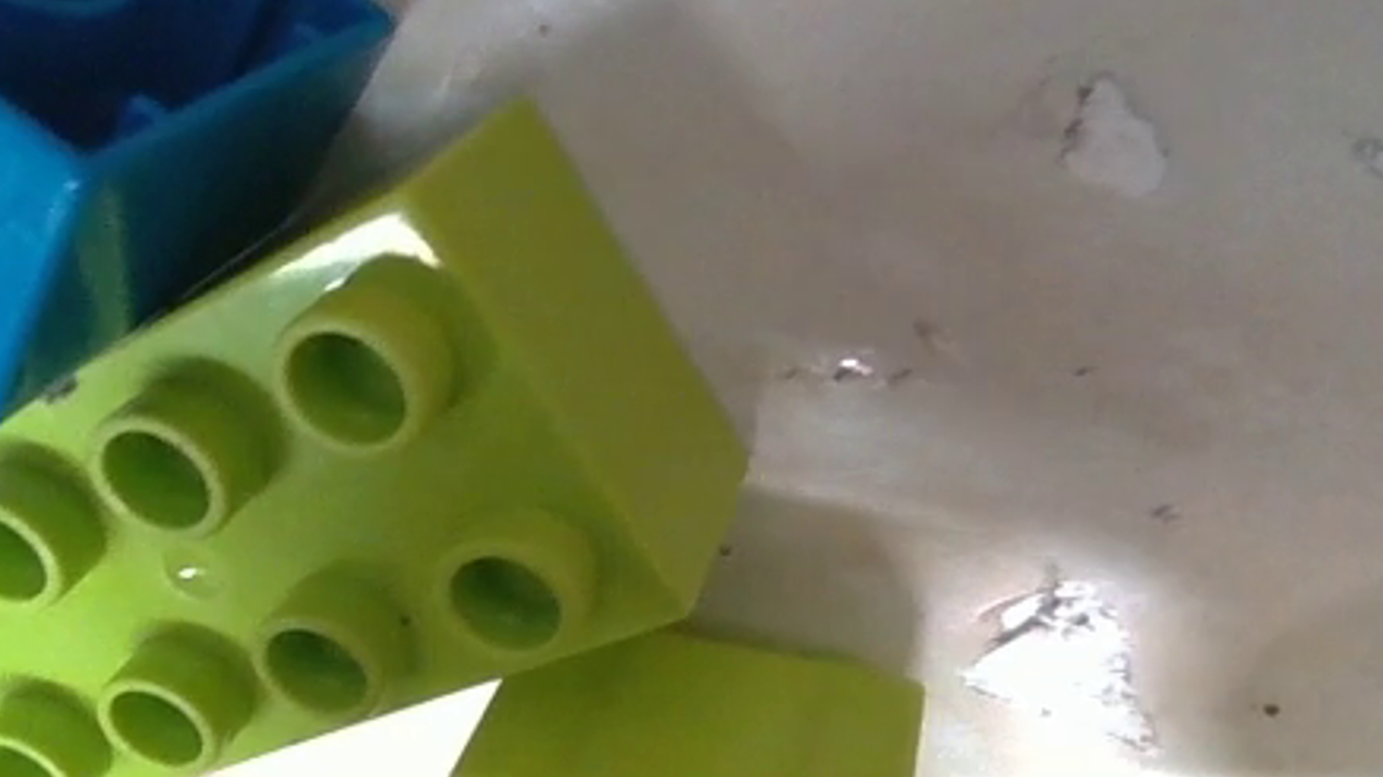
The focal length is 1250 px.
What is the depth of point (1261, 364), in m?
0.083
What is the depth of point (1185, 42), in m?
0.074
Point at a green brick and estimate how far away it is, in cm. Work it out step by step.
Position in the image: (424, 459)
Edges: (156, 326), (378, 712)
Apparent span = √((378 - 156)² + (712 - 326)²) = 445 px
Physical span ≈ 2.8 cm
Distance = focal length × physical span / apparent span = 1250 × 2.8 / 445 = 7.9 cm
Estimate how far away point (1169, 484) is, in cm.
8.9
